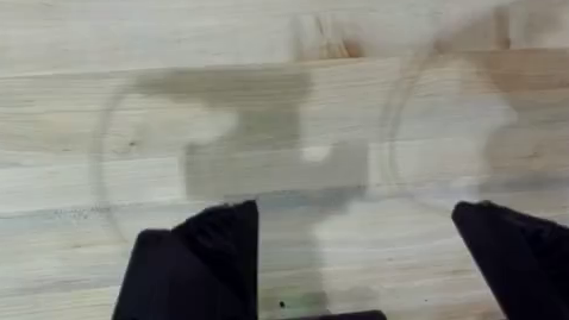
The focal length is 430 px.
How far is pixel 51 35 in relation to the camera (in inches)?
16.83

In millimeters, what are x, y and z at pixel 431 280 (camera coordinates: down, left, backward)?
(141, -172, -514)

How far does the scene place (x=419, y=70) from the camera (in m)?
0.48

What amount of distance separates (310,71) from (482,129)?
206 millimetres

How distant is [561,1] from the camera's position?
0.50 metres

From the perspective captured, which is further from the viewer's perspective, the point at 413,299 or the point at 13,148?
the point at 413,299

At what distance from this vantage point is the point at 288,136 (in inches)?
18.59

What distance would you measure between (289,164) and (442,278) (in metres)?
0.23

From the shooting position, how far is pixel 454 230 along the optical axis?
51.0 cm

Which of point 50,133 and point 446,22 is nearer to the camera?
point 50,133

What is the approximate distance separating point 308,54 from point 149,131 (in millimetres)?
187

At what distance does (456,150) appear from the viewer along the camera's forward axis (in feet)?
1.64

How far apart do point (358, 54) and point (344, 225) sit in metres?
0.19

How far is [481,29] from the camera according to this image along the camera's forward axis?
19.28 inches

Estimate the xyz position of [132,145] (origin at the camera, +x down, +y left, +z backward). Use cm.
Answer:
(-1.5, 16.0, -45.0)

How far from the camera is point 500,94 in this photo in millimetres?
501

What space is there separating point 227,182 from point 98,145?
5.56 inches

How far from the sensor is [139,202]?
17.98 inches

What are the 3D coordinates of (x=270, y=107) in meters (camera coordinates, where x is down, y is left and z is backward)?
(-0.056, 0.015, -0.466)

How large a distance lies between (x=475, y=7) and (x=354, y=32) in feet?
0.44

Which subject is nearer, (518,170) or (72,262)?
(72,262)
